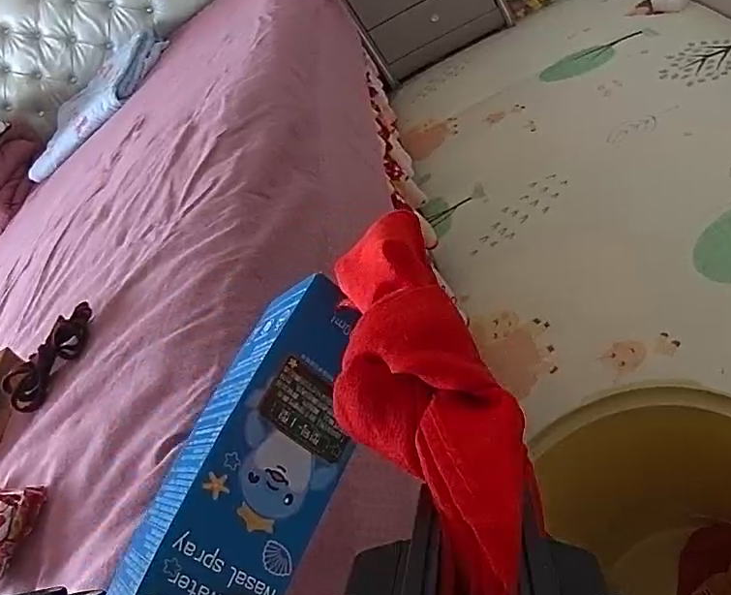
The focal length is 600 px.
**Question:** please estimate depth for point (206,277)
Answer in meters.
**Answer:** 0.410 m.

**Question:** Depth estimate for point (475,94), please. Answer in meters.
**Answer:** 1.467 m.

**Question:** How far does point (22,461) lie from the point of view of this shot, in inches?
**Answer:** 15.5 in.

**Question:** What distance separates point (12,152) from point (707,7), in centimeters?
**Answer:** 216.5 cm.

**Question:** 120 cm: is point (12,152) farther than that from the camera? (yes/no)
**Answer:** Yes.

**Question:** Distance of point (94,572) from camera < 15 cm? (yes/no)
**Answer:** No.

